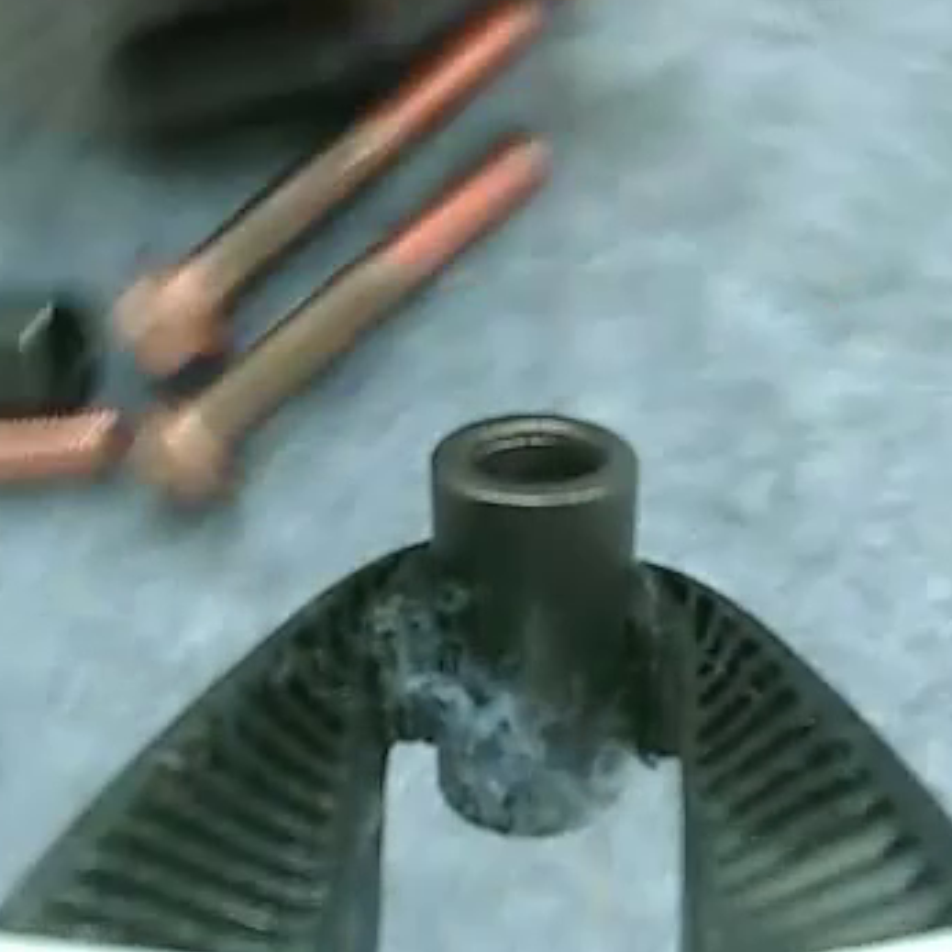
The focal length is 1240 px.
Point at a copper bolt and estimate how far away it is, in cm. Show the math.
Pixel: (185, 447)
Opposite edges: (154, 484), (517, 139)
Size in pixels = sqrt((517 - 154)**2 + (484 - 139)**2) = 501 px
True size ~ 7.3 cm
Distance from the camera = focal length * true size / size in pixels = 1240 * 7.3 / 501 = 18.1 cm
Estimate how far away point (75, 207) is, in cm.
19.8
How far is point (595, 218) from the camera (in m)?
0.19
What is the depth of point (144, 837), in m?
0.09
